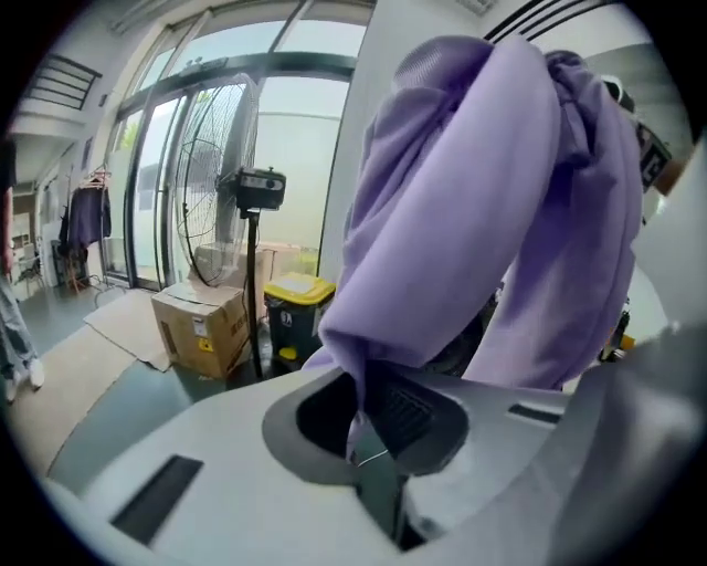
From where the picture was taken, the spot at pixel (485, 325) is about 70 cm away.
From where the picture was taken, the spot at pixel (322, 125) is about 116 cm away.
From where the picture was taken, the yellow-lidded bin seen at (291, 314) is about 96 cm away.
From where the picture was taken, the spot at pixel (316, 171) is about 128 cm away.
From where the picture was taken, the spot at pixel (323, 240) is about 118 cm away.
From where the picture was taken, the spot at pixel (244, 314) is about 101 cm away.
